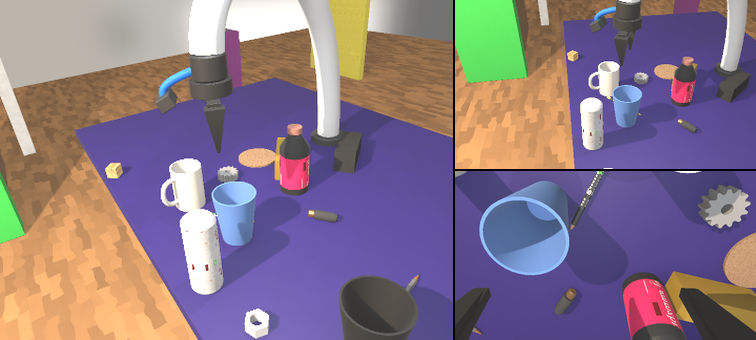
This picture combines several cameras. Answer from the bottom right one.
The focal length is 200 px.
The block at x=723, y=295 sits 28 centimetres from the gripper's fingertips.
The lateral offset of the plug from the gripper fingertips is 3 centimetres left.
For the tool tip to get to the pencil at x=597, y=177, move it 2 centimetres right, 2 centimetres up and 17 centimetres forward.
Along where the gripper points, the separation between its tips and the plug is 16 centimetres.
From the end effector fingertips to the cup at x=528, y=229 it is 16 centimetres.
